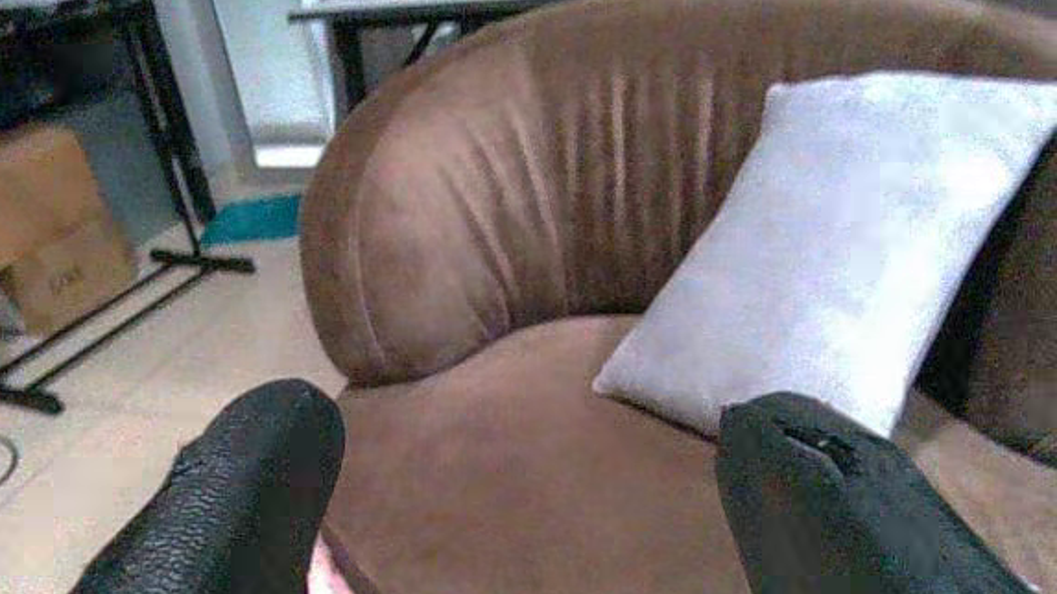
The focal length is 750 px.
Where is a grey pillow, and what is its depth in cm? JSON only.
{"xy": [818, 286], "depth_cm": 63.7}
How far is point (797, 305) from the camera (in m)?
0.638
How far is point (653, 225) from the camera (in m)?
0.911
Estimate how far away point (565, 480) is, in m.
0.682
